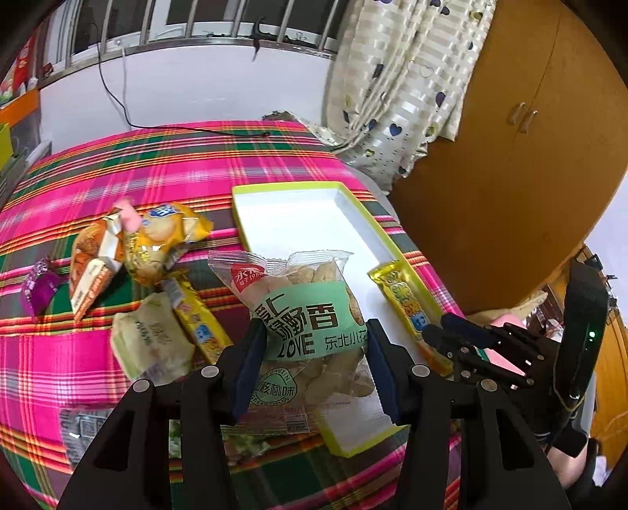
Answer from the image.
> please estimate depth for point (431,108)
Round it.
67 centimeters.
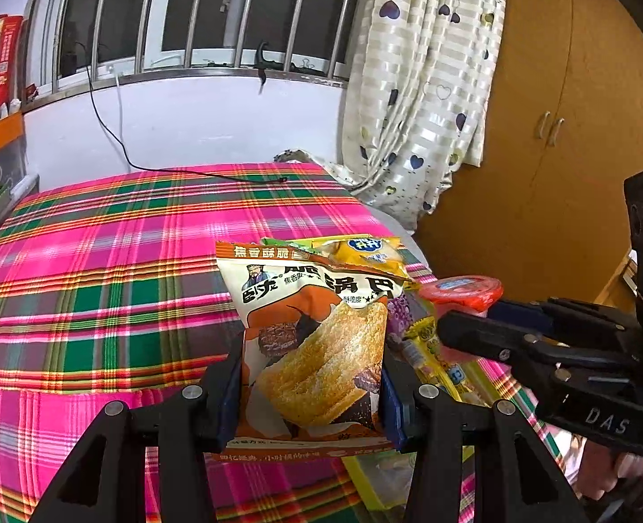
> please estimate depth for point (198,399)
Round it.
7 centimeters.
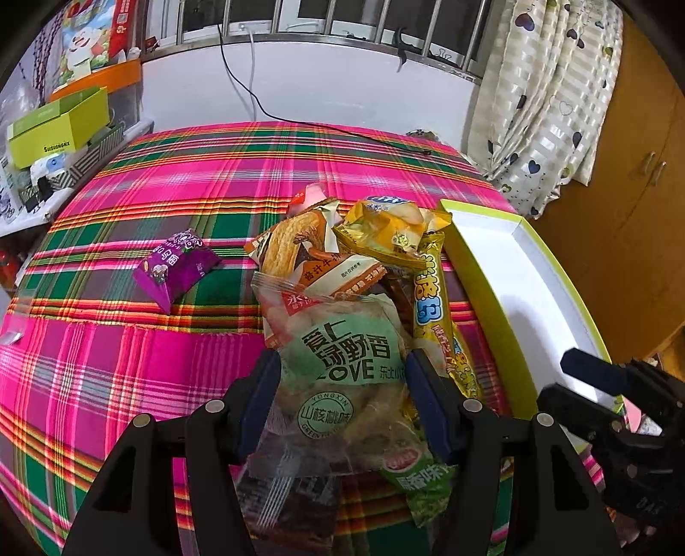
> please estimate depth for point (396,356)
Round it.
11 centimeters.
